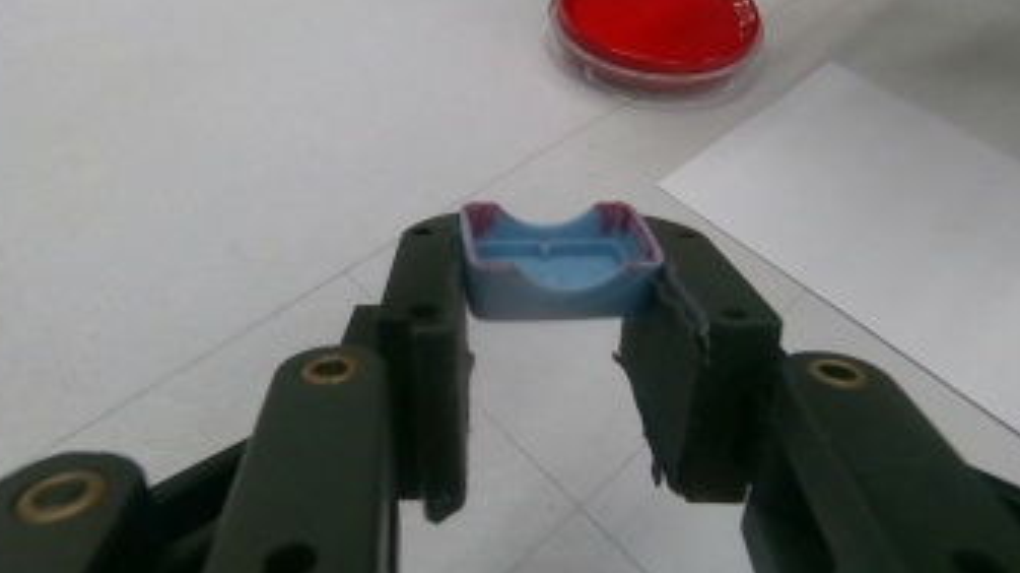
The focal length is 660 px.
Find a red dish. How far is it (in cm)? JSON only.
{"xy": [656, 22], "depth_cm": 24.6}
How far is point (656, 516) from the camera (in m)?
0.149
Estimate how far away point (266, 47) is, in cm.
24.9
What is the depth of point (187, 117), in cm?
22.3
